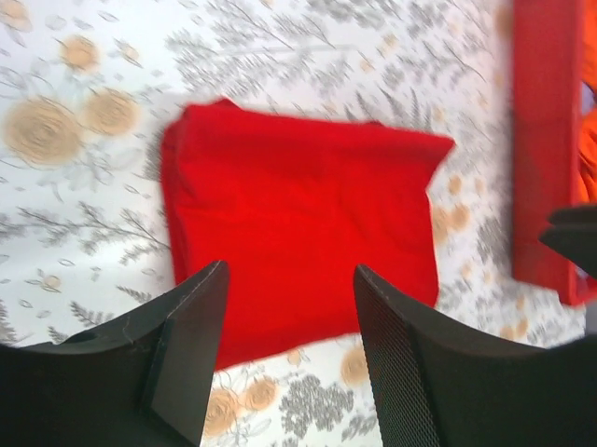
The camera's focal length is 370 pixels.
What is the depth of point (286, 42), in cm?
29.8
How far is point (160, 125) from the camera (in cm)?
25.6
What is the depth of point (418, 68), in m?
0.37
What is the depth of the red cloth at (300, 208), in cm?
29.1
